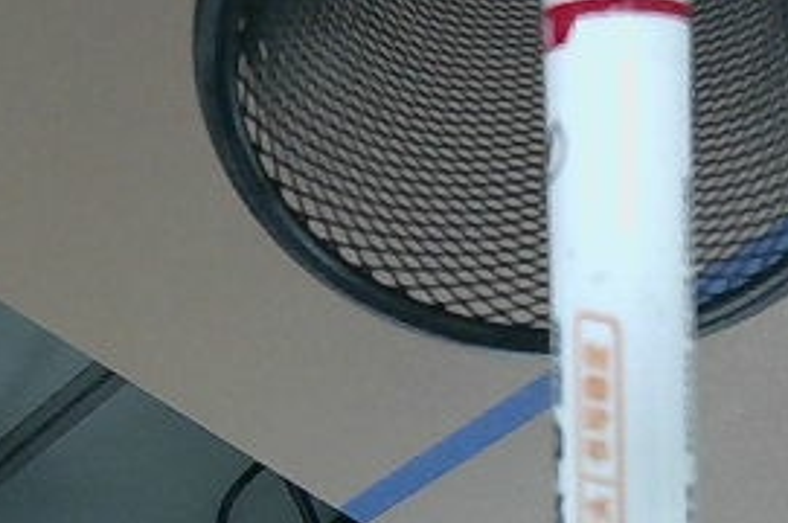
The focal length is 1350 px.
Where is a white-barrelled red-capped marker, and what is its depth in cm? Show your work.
Pixel: (614, 7)
Edges: (558, 486), (692, 484)
Size in pixels = sqrt((692 - 558)^2 + (486 - 484)^2) = 134 px
True size ≈ 1.2 cm
Distance from the camera = focal length * true size / size in pixels = 1350 * 1.2 / 134 = 12.1 cm
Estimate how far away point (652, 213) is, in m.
0.122
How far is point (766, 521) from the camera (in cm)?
40.4
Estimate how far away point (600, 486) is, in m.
0.123
